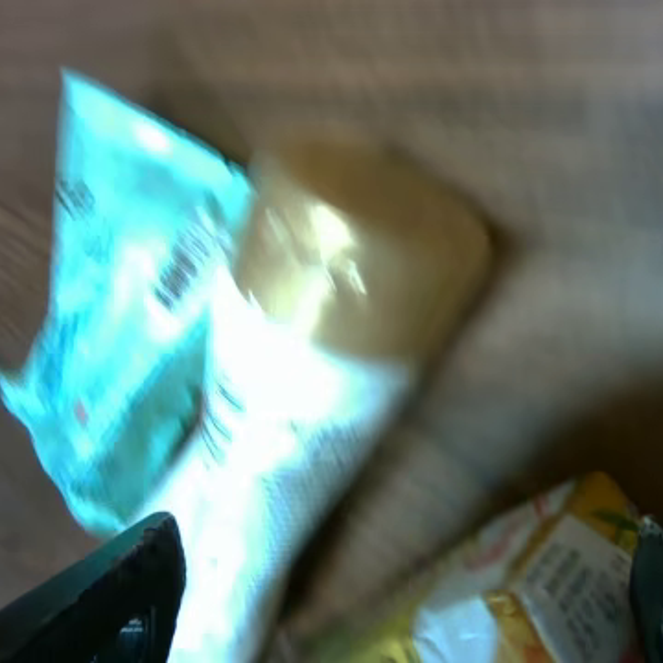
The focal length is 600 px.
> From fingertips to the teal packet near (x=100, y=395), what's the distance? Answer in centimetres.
12.0
